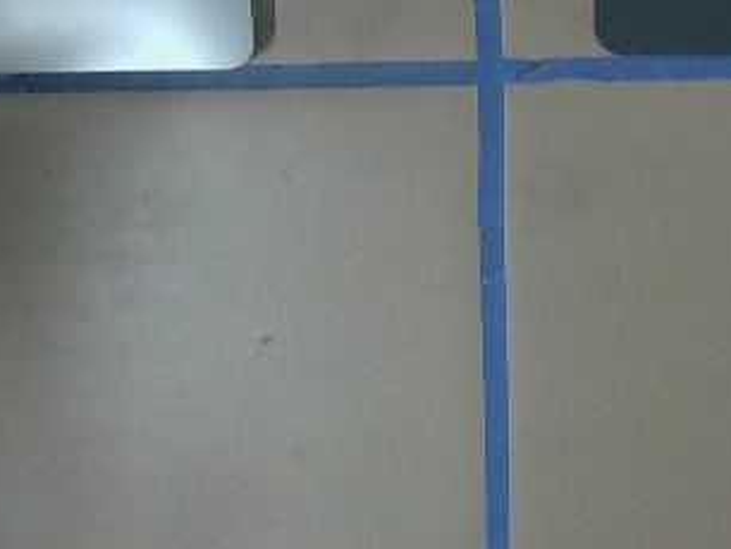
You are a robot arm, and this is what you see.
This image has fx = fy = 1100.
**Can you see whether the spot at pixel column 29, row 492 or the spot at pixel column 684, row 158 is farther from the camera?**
spot at pixel column 29, row 492

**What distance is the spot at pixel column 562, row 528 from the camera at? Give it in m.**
0.478

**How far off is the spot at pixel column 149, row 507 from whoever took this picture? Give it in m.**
0.500

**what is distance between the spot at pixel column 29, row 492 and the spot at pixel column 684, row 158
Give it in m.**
0.311

